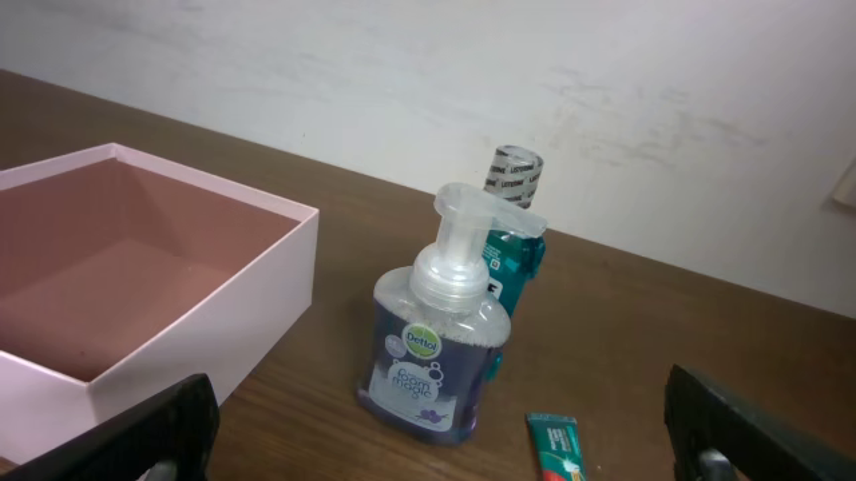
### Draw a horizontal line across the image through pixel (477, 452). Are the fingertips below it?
no

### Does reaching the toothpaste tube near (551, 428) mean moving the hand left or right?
right

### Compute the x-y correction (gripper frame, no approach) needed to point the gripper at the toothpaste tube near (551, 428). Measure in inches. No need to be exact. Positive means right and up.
[3, -7]

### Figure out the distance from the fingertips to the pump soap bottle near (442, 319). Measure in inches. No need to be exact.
6

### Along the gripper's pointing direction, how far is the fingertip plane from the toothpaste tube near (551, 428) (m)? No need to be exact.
0.15

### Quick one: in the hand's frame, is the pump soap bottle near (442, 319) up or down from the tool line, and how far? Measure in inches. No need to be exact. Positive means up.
-3

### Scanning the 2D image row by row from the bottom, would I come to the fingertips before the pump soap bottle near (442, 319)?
yes

